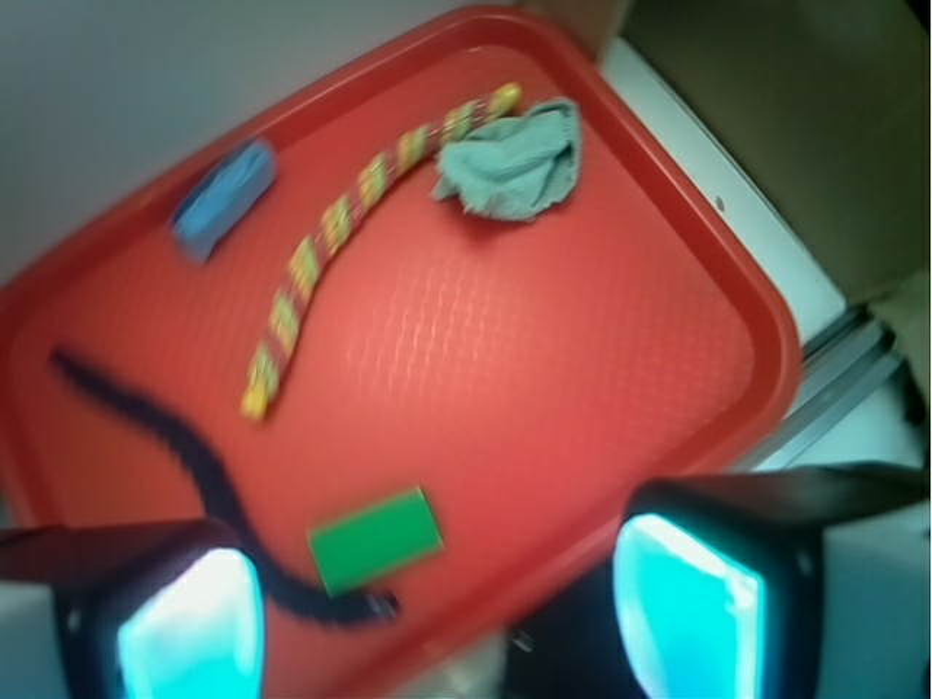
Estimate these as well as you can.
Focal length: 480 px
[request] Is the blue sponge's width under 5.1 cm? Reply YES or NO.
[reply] YES
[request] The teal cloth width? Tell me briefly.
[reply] 8.3 cm wide.
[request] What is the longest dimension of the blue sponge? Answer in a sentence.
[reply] It measures roughly 7.4 cm.
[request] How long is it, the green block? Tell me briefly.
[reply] 6.1 cm.
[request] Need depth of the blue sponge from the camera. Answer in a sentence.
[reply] It's roughly 26.1 cm from the lens.
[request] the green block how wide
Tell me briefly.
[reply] 3.2 cm, roughly.
